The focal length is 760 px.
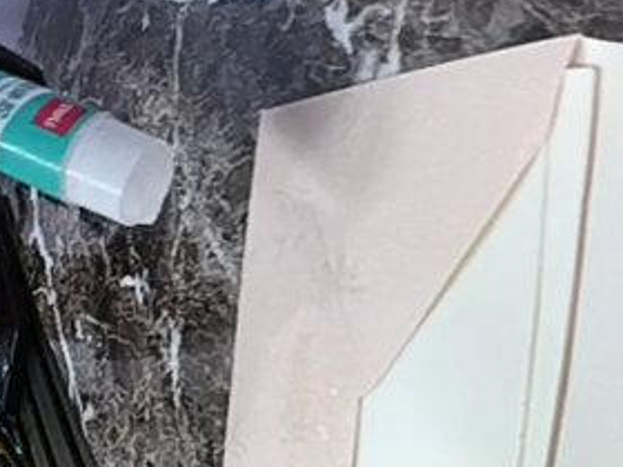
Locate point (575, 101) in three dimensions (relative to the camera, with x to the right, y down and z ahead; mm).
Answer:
(46, -24, 127)

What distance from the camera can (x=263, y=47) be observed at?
0.743 ft

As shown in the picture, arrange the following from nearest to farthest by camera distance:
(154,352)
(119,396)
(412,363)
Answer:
(412,363) → (154,352) → (119,396)

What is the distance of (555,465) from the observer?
121mm

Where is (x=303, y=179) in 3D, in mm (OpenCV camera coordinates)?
(-2, -14, 195)

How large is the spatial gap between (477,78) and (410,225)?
0.03 m

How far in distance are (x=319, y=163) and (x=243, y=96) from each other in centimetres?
5.6

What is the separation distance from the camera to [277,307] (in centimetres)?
19.7

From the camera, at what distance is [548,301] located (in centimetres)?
12.7

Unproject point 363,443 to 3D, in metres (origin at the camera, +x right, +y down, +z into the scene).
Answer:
(0.011, 0.046, 0.162)

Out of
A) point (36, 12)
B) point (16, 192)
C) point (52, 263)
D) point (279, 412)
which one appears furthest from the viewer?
point (36, 12)

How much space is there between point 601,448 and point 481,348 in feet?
0.10

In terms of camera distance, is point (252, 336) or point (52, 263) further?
point (52, 263)

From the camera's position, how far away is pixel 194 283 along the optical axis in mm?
244

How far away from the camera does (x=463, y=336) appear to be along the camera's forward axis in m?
0.14

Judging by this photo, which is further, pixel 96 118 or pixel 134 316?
pixel 134 316

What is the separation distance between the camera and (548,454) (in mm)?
123

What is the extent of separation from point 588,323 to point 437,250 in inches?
1.56

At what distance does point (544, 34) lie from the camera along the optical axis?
5.41 inches

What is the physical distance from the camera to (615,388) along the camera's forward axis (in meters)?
0.11

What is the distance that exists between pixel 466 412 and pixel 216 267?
112mm

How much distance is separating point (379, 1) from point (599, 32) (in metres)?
0.07

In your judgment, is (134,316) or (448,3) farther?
(134,316)
